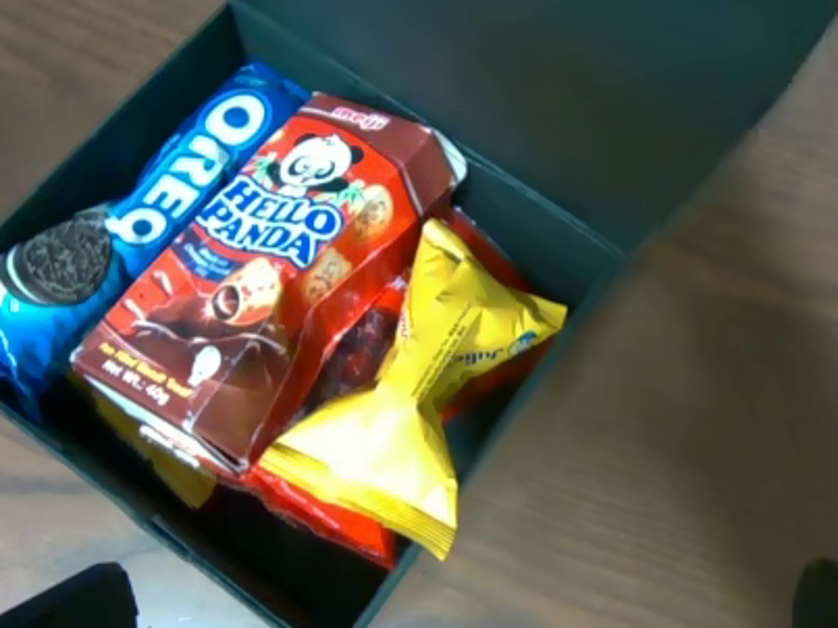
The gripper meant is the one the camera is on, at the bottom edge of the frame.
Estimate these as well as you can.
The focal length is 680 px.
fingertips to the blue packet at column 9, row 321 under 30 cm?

yes

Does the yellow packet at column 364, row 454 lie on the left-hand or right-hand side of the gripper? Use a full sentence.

To grasp the yellow packet at column 364, row 454, the jaws have to slide left.

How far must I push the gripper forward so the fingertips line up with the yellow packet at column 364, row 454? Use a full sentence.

Along the tool axis, the yellow packet at column 364, row 454 sits beyond the tool tip by 10.7 cm.

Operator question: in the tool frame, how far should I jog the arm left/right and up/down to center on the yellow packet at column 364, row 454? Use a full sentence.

Aligning the claw with the yellow packet at column 364, row 454 in gripper coordinates takes 2.8 cm to the left and 4.0 cm down.

